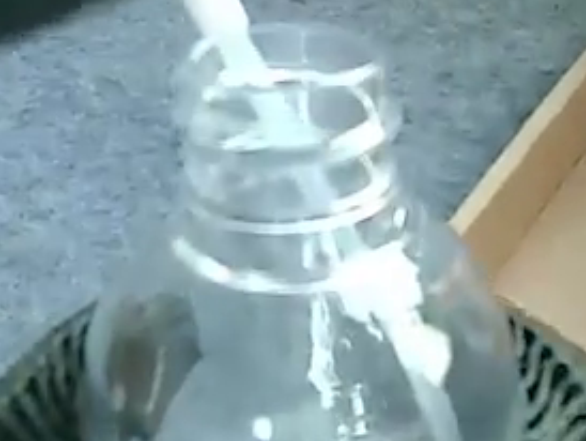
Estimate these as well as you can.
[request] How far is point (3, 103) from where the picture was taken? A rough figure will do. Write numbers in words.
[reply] fourteen inches
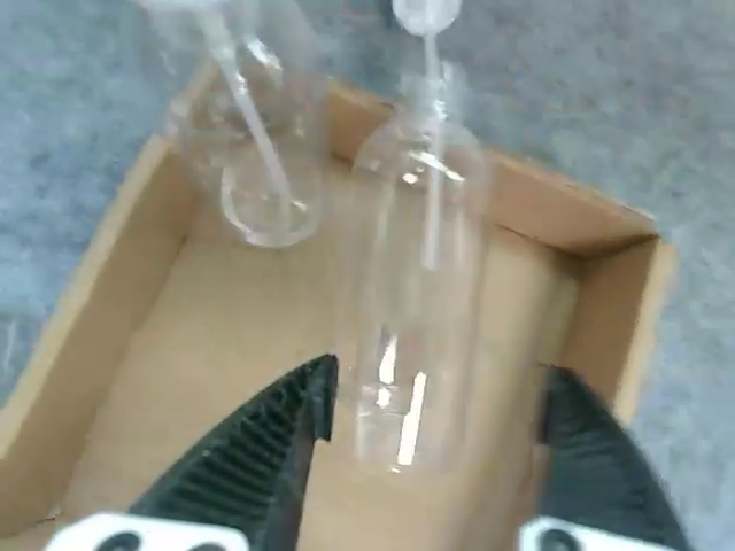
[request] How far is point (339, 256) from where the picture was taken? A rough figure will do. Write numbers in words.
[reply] seven inches
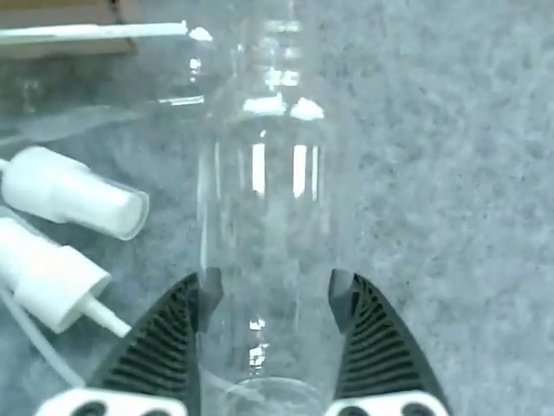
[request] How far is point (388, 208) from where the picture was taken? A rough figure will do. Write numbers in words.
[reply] six inches
